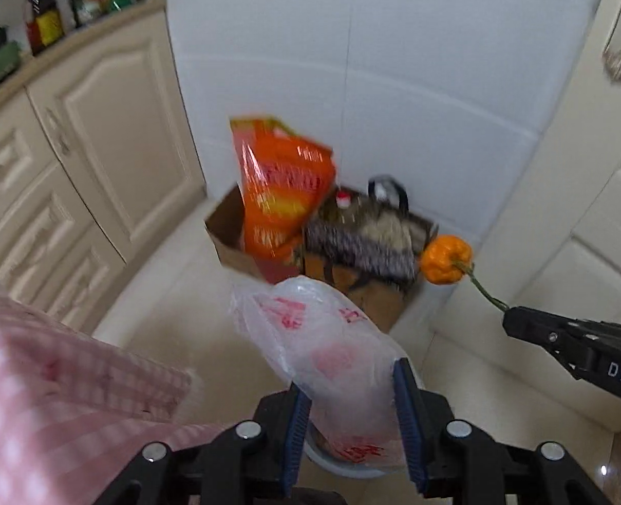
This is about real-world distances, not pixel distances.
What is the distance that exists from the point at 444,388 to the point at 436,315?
0.676ft

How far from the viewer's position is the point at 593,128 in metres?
0.27

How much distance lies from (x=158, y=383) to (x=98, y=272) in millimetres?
706

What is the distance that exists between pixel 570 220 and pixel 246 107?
76.2 cm

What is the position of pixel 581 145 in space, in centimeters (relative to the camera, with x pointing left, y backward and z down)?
(-36.3, -29.9, -16.6)

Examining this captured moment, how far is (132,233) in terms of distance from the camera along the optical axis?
904 mm

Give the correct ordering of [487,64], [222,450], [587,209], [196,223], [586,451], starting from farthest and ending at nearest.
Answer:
[196,223], [586,451], [487,64], [587,209], [222,450]

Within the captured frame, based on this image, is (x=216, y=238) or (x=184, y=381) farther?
(x=216, y=238)

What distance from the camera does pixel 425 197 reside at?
679mm

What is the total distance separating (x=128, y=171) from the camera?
0.80 meters

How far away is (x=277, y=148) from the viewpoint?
0.76 metres

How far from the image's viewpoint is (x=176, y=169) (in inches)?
38.41

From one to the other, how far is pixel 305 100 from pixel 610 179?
0.61 meters

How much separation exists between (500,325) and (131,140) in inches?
43.01

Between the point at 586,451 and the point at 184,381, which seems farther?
the point at 586,451

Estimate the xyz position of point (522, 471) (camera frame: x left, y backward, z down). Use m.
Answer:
(-0.051, -0.050, 0.053)

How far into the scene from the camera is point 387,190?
0.68m

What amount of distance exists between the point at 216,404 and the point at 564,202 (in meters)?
0.90

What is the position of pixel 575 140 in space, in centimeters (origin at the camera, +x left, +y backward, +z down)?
(-35.3, -30.3, -17.1)

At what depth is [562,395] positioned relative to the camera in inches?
25.51

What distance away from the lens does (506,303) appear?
0.59 metres

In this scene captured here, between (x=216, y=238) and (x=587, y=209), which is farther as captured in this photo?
(x=216, y=238)

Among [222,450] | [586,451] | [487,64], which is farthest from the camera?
[586,451]
